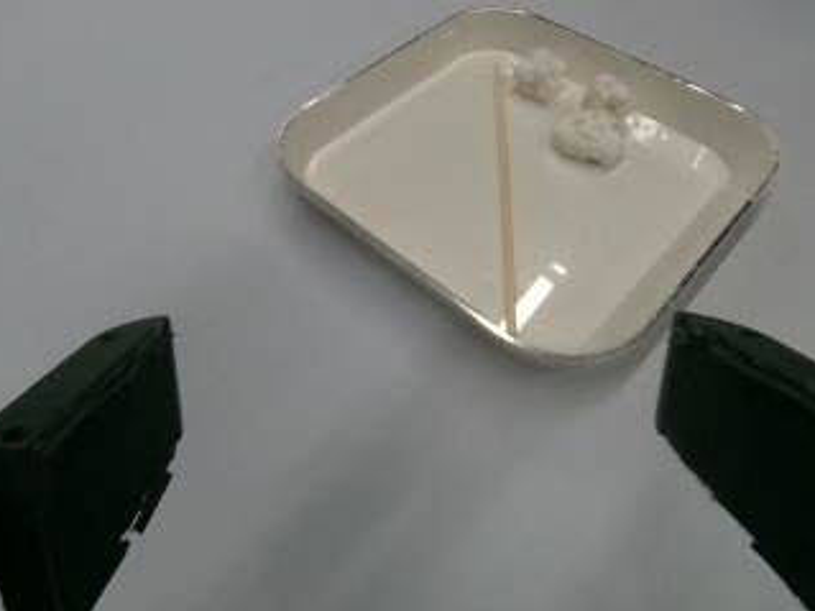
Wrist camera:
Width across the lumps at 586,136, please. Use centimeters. Approx. 1.9cm.
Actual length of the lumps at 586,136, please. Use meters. Approx. 0.027m.
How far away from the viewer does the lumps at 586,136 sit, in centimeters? Approx. 21.4cm.
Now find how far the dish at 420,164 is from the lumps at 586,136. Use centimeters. Approx. 6.5cm.
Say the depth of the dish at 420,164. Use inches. Approx. 8.8in.
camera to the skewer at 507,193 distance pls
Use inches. Approx. 8.4in.
